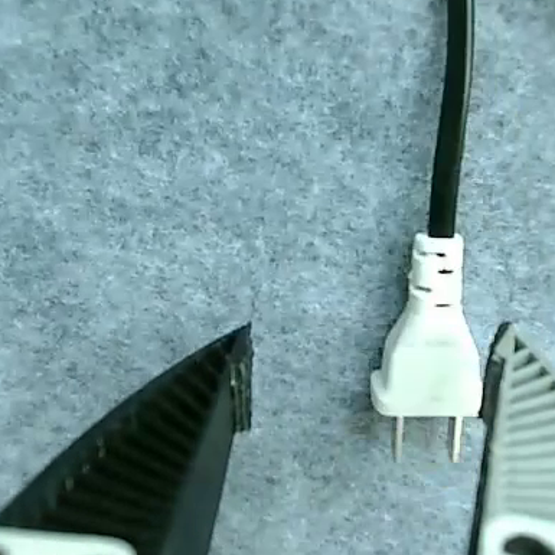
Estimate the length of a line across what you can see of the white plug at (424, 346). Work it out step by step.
Physical size ~ 1.8 cm
Edge pixels: (385, 345), (476, 349)
Apparent size = sqrt((476 - 385)**2 + (349 - 345)**2) = 91 px
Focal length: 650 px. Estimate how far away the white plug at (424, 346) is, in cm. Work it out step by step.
Distance = focal length * physical size / apparent size = 650 * 1.8 / 91 = 12.9 cm
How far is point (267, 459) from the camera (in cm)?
15.7
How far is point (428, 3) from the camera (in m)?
0.12
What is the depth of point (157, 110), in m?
0.13
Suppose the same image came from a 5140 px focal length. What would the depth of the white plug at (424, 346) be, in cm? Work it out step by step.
Distance = focal length * physical size / apparent size = 5140 * 1.8 / 91 = 101.7 cm
